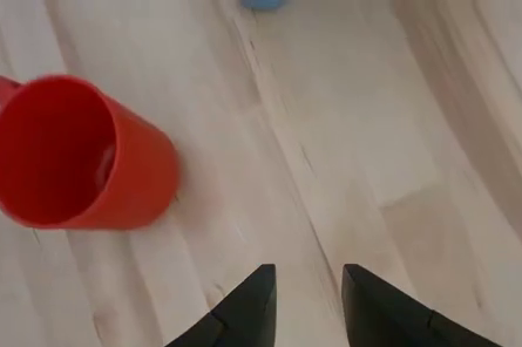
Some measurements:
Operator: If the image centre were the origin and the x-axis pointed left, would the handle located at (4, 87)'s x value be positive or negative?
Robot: positive
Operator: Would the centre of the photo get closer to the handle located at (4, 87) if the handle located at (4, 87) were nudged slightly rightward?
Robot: yes
